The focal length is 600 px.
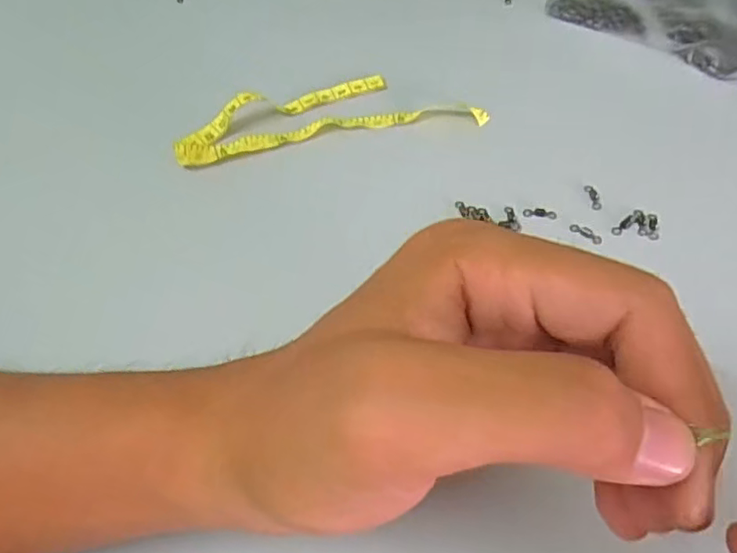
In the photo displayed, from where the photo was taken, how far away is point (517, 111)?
1.938 ft

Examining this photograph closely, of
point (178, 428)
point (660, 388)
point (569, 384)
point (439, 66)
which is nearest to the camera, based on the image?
point (569, 384)

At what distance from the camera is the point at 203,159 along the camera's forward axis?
0.996 ft

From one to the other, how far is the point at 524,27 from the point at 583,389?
1.733 feet

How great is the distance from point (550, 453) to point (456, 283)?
0.157 feet

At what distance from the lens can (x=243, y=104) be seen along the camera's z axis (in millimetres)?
314

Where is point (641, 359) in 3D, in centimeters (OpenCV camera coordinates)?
(5.9, 1.8, 13.1)

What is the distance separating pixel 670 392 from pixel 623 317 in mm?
18

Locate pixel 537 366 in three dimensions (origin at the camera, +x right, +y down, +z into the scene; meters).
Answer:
(0.031, 0.016, 0.109)

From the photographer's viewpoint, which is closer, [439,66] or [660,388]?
[660,388]

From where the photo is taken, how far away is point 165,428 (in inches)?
5.92

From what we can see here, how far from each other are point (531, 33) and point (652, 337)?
50.1 cm

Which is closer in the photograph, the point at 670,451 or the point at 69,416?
the point at 670,451

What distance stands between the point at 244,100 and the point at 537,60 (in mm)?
359

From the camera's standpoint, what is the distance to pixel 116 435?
0.496 ft

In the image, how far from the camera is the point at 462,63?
0.56 m

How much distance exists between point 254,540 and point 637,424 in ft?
0.47

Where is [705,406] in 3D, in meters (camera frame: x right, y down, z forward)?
(0.070, 0.027, 0.127)

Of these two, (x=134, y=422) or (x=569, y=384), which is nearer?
(x=569, y=384)

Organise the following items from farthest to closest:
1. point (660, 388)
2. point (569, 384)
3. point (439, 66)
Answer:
point (439, 66) → point (660, 388) → point (569, 384)

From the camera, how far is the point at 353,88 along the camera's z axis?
0.34m

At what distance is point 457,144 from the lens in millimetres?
594

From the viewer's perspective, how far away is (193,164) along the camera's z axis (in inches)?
11.89
